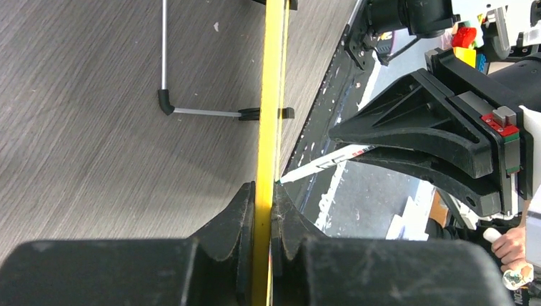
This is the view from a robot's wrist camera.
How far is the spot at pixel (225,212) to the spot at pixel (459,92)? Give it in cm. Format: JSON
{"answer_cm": 18.5}
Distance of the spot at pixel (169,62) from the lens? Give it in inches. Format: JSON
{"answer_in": 12.4}
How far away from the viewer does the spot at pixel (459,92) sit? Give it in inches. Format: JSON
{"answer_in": 8.1}
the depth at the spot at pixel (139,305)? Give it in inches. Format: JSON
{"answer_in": 1.2}
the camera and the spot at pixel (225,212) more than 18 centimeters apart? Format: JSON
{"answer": false}
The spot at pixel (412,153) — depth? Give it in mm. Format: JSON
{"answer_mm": 220}
